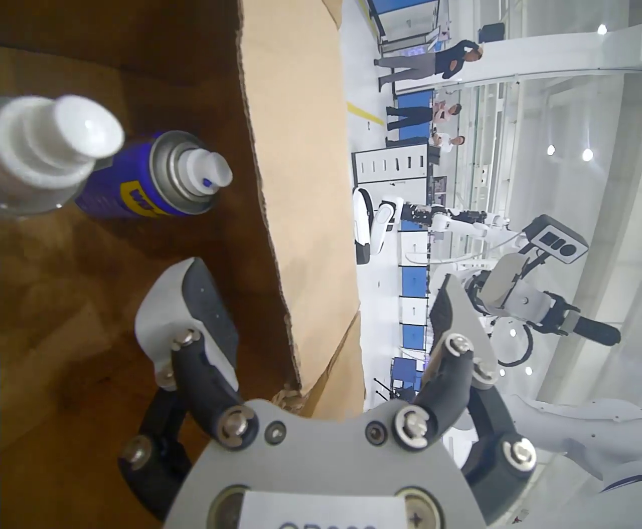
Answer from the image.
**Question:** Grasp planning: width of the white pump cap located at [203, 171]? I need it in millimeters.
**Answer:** Probably around 25 millimeters.

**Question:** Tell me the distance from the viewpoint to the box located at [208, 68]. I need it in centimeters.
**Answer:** About 17.7 centimeters from the camera.

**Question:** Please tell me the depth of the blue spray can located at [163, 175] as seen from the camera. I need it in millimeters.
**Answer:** Estimated at 115 millimeters.

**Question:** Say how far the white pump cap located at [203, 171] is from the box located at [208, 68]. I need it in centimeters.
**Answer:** Looks like 12.6 centimeters.

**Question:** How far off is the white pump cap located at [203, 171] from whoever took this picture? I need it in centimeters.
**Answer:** Depth: 11.8 centimeters.

